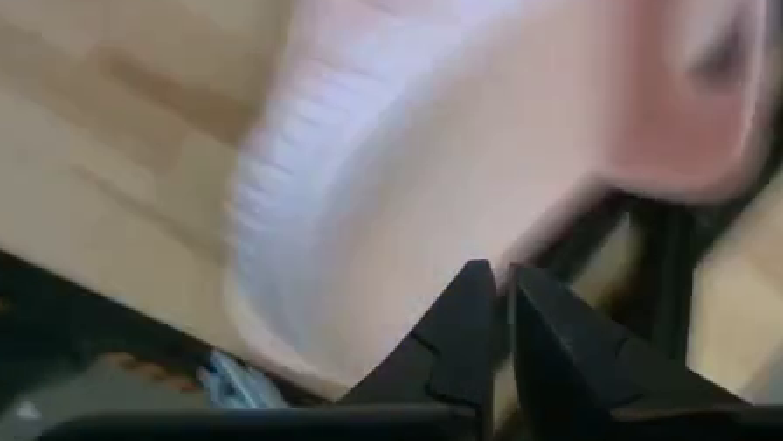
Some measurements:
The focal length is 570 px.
Operator: Gripper vs the pink slide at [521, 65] in the camera picture: move up or move down to point straight at it? Reply in plain English.
Robot: Up, as the camera sees it.
Operator: How big is the sideways gap from the hand to the pink slide, and which way? Reply in plain English.
Robot: Best guess: 0.7 inches right.
